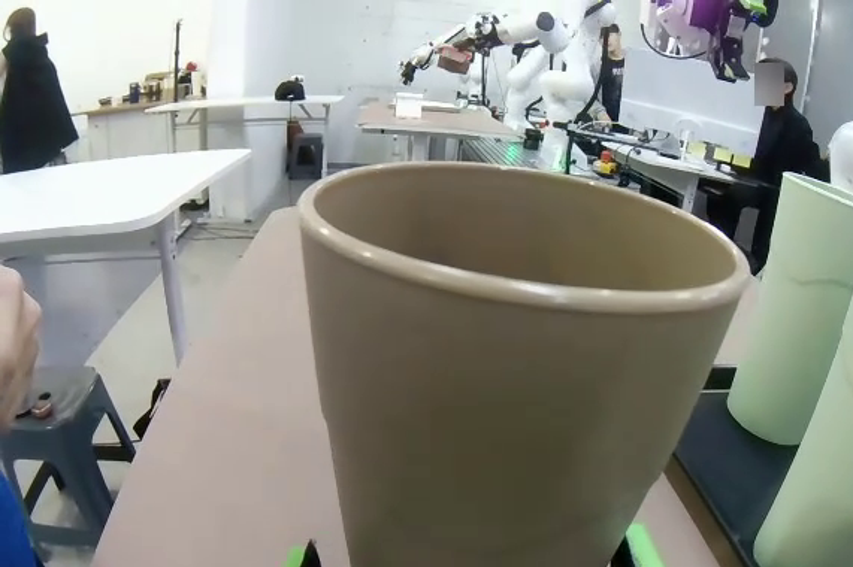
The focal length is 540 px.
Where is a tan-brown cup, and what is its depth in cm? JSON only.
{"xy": [519, 327], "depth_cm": 7.1}
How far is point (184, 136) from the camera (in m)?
2.981
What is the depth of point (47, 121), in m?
2.301
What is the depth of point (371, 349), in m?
0.080
